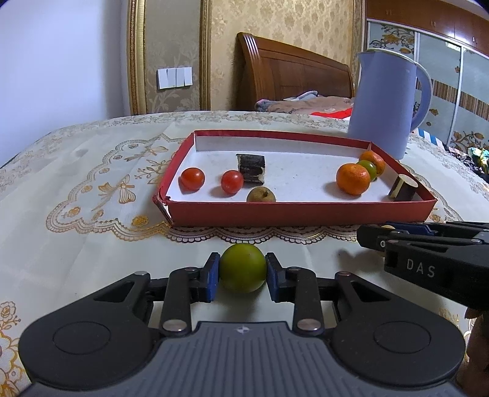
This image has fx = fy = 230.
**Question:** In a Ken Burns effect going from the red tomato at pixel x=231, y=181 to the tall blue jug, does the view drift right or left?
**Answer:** right

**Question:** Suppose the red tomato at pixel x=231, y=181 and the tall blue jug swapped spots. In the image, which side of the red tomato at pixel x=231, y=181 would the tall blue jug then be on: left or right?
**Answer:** left

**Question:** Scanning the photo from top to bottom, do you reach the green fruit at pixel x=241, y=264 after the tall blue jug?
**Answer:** yes

